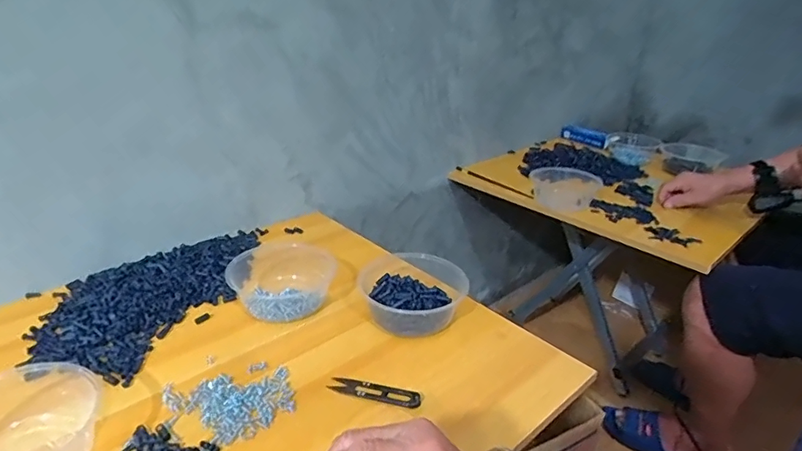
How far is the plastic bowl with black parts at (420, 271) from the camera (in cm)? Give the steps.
Endpoints: (358, 285), (469, 285)
Actual size: about 15.3 cm
Size in pixels = 469 - 358 = 111 px
Focal length: about 490 px
Distance = focal length * actual size / size in pixels = 490 * 15.3 / 111 = 67.5 cm
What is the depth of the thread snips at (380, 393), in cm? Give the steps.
Endpoints: (327, 386), (420, 404)
Actual size: about 10.3 cm
Size in pixels = sqrt((420 - 327)^2 + (404 - 386)^2) = 95 px
Distance = focal length * actual size / size in pixels = 490 * 10.3 / 95 = 53.1 cm
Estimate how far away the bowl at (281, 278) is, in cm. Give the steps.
Endpoints: (224, 275), (335, 275)
Actual size: about 15.8 cm
Size in pixels = 335 - 224 = 111 px
Distance = focal length * actual size / size in pixels = 490 * 15.8 / 111 = 69.7 cm
